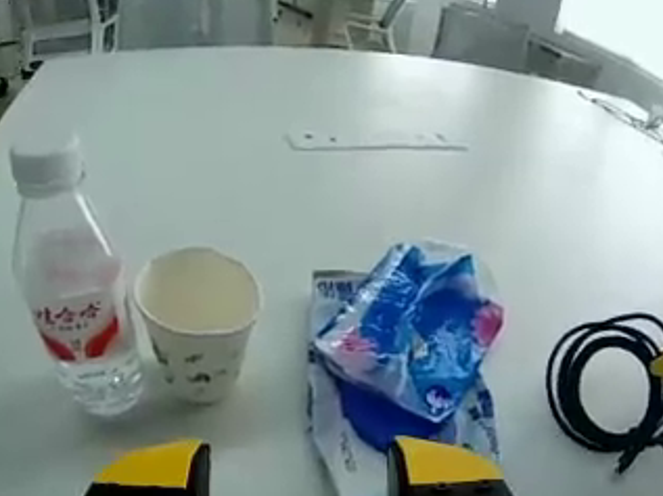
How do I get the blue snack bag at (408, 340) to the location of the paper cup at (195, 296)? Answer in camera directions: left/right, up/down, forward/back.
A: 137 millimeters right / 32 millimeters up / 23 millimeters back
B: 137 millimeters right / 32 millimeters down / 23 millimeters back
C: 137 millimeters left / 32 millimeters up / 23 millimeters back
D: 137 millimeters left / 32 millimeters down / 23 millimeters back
C
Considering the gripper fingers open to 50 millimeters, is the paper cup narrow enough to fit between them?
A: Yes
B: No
B
